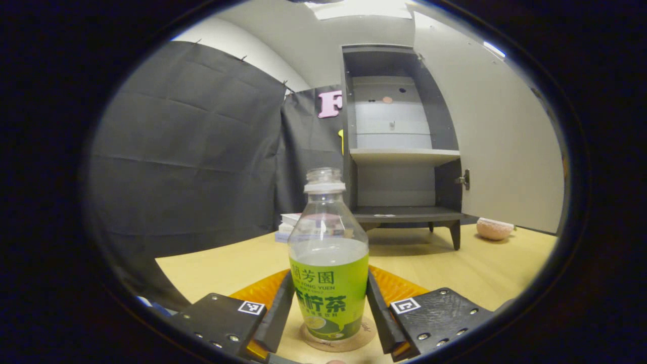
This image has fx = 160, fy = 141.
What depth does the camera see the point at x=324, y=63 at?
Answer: 191.3cm, roughly.
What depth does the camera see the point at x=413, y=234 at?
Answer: 63.3cm, roughly.
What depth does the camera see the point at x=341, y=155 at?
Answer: 111.8cm, roughly.
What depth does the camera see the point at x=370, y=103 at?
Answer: 74.3cm, roughly.
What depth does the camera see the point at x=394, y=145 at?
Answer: 69.9cm, roughly.
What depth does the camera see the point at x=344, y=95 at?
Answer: 47.1cm, roughly.
